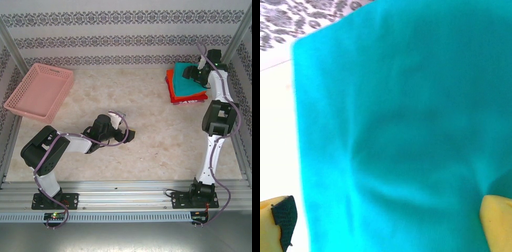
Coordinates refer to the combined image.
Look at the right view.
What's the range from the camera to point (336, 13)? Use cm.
24.5 cm, roughly.
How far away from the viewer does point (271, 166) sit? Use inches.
Roughly 12.0 in from the viewpoint.
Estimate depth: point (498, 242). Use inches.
Its depth is about 3.1 in.
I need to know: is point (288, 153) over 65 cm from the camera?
no
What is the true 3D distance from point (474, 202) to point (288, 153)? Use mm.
About 273 mm apart.
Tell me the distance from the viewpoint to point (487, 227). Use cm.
I'd estimate 8.9 cm.
